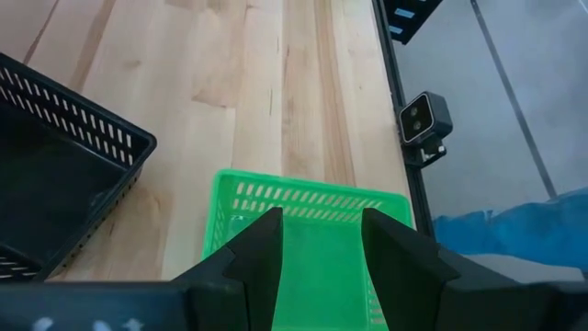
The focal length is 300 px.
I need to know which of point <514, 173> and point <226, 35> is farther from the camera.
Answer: Point <514, 173>.
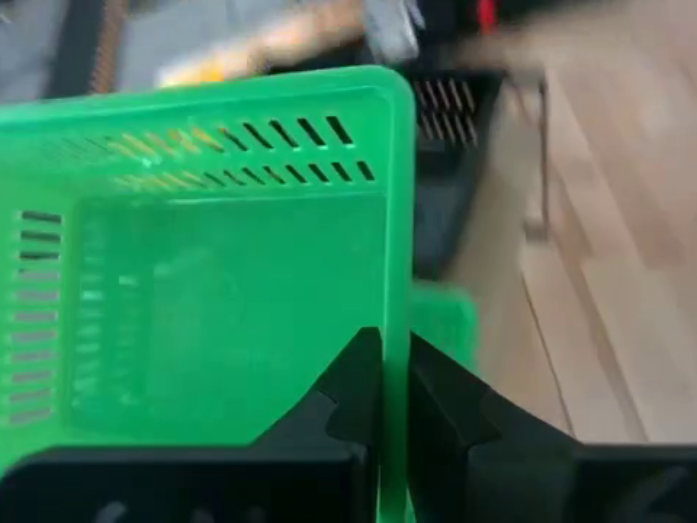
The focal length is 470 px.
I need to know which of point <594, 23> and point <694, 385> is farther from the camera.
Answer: Point <594, 23>.
